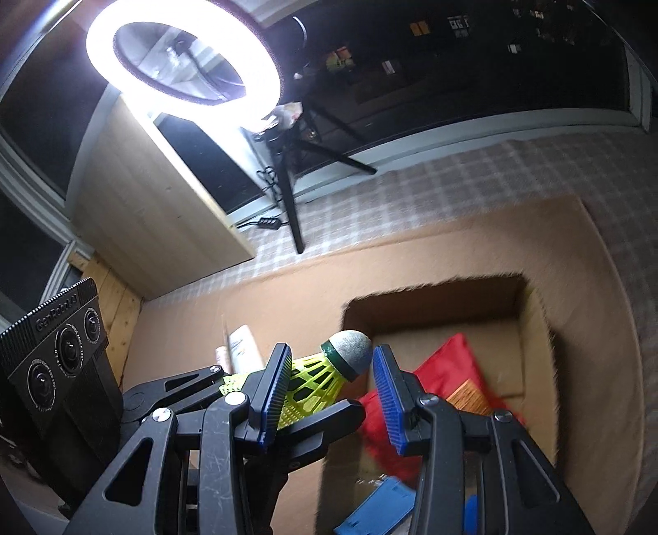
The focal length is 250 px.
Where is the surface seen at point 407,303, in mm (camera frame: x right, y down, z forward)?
(68, 16, 216)

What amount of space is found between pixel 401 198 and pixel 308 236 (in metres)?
0.161

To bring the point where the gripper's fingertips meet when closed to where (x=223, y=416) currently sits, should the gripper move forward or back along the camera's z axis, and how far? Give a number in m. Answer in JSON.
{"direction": "back", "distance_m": 0.063}

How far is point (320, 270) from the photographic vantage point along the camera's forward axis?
1.162ft

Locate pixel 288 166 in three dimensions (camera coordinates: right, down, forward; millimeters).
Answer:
(-60, -171, 331)

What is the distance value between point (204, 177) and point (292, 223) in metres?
0.268

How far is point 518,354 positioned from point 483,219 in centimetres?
16.5

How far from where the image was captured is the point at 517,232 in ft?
0.747

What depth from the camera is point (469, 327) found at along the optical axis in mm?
212

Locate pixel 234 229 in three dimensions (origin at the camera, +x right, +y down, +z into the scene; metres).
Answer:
(-0.172, -0.102, 0.426)

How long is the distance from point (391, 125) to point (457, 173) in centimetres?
14.2

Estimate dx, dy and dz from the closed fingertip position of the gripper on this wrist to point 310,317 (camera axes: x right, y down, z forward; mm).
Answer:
(-26, 4, 195)

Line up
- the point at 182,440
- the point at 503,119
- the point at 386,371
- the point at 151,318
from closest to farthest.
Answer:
the point at 182,440 → the point at 386,371 → the point at 503,119 → the point at 151,318

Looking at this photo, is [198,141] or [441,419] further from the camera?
[198,141]

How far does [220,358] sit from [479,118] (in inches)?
23.13

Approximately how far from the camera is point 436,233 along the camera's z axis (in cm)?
28.6

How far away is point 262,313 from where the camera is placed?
374 millimetres

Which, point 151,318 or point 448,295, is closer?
point 448,295

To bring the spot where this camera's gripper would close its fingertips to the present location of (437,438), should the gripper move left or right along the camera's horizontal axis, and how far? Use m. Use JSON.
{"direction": "right", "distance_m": 0.030}

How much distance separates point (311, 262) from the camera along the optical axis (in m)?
0.370

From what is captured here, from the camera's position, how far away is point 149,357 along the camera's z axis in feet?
1.742

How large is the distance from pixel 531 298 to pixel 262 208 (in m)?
0.503

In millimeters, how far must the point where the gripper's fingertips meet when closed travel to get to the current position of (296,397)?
29

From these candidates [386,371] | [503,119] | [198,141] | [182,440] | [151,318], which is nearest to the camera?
[182,440]

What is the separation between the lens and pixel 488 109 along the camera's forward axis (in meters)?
0.296

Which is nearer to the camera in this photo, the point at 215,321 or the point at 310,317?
the point at 310,317

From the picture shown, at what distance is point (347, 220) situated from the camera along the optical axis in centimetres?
38.1
